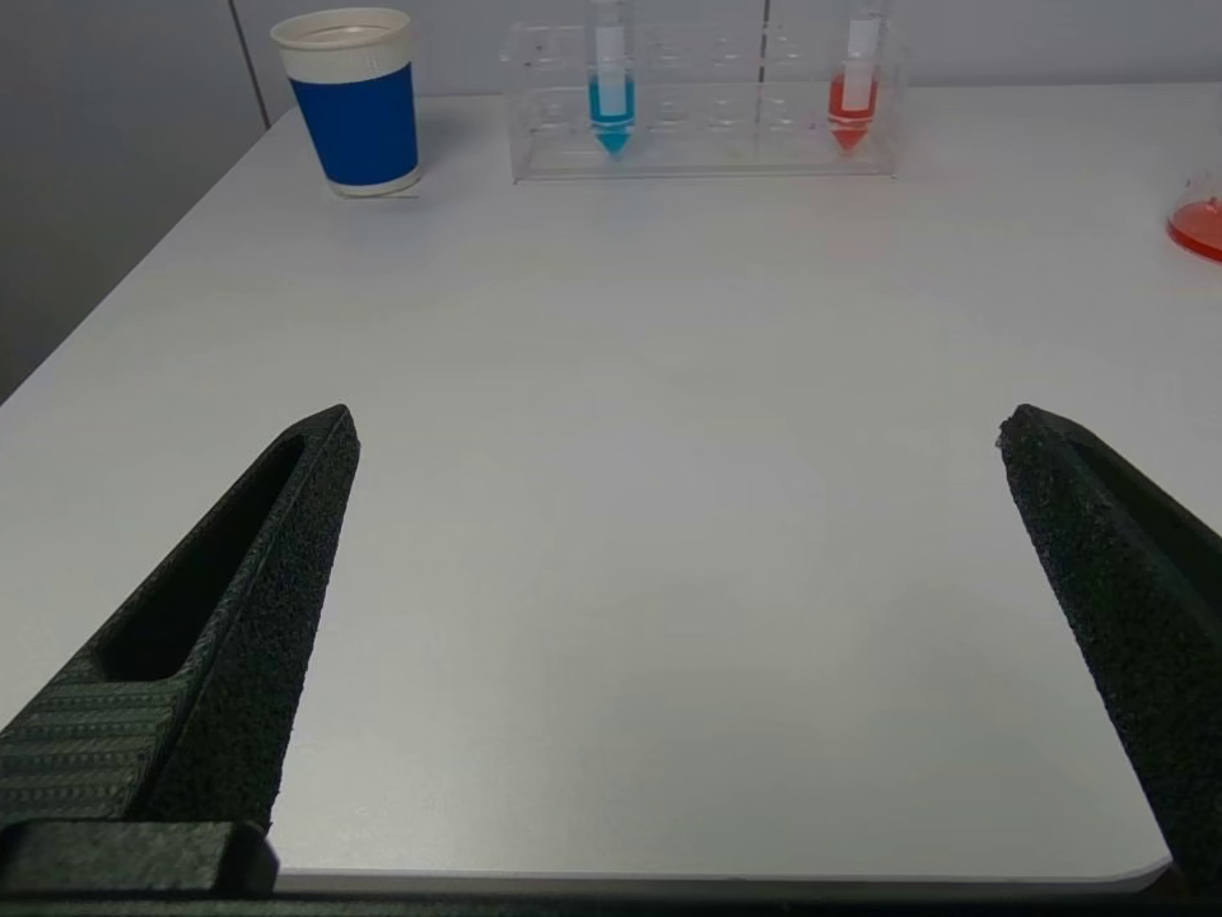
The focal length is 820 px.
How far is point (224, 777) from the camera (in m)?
0.078
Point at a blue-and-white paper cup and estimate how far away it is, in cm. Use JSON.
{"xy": [344, 46], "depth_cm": 44.4}
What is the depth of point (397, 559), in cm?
28.0
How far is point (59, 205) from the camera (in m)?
0.741
